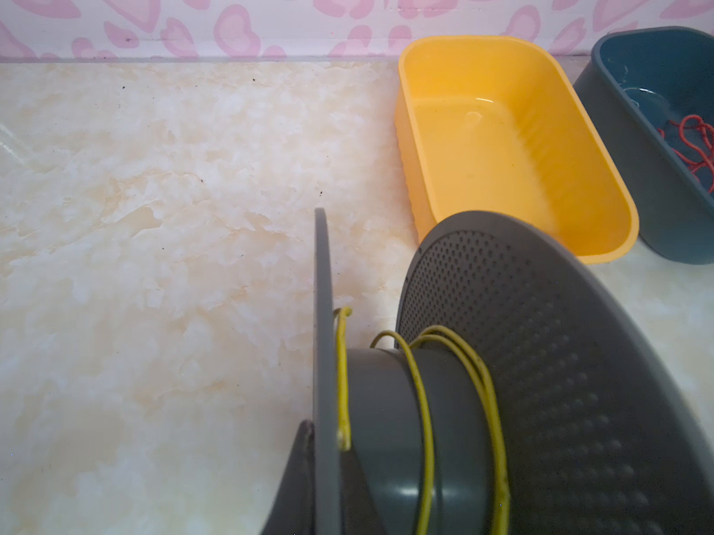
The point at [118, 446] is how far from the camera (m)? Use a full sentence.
Seen from the camera, the point at [118, 446] lies at a depth of 0.200 m.
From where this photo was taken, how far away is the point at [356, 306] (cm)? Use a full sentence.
The estimated depth of the point at [356, 306] from the camera is 26.8 cm.
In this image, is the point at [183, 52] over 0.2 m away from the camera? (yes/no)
yes
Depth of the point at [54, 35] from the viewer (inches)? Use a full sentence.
The point at [54, 35] is at a depth of 13.2 in.
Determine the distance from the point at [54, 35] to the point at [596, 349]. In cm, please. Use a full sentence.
Taking depth into account, the point at [54, 35] and the point at [596, 349] are 58.7 cm apart.
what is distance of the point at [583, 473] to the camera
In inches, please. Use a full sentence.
In camera coordinates, the point at [583, 473] has a depth of 3.0 in.
